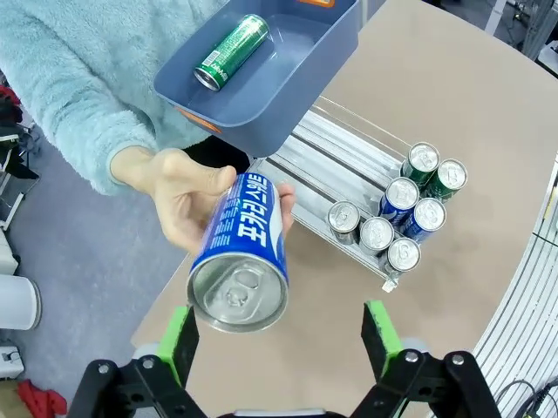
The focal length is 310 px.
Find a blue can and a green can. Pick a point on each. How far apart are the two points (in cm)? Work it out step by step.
Blue can: pixel (399, 198), depth ≈ 45.6 cm
Green can: pixel (242, 41), depth ≈ 41.6 cm
Gap across the image ≈ 33.1 cm
Depth gap = 45.6 − 41.6 = 4.0 cm
Total distance = √(gap across the image² + depth gap²) = √(33.1² + 4.0²) = 33.3 cm
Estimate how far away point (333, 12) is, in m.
0.417
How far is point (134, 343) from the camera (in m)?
0.626
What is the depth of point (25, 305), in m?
1.547
